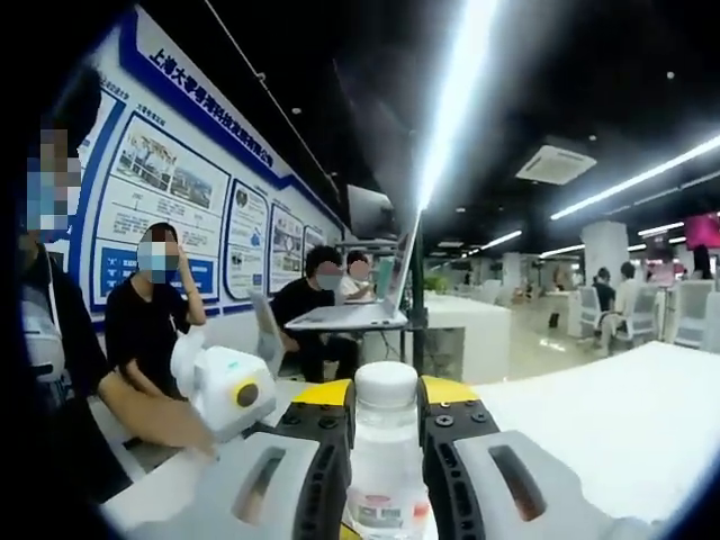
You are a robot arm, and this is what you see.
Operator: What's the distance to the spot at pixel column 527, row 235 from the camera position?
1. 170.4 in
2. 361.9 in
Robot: 1
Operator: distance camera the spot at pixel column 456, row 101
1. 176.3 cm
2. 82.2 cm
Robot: 1
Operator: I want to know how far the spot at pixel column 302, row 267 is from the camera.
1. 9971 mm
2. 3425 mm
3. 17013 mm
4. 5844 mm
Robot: 2
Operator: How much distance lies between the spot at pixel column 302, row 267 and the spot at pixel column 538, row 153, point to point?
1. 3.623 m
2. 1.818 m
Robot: 1
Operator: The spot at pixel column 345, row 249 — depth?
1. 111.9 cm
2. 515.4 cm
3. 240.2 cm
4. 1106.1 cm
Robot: 2
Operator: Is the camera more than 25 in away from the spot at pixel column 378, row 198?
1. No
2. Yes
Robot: 2
